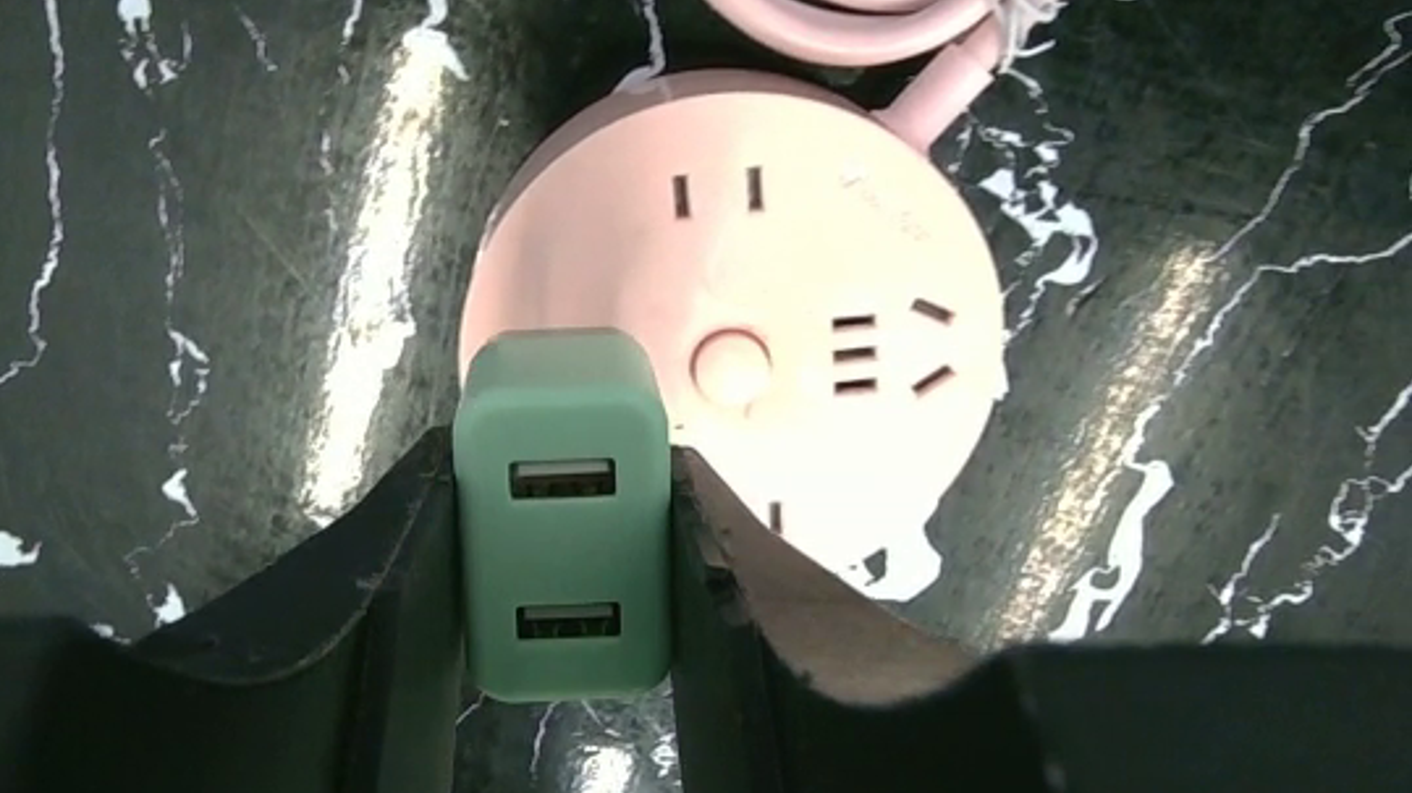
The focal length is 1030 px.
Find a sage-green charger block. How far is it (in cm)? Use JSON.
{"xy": [564, 548], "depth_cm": 12.5}
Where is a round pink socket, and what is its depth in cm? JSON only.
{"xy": [753, 352], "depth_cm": 18.3}
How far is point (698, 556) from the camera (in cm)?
10.6
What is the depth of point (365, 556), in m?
0.097
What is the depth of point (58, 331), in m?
0.216
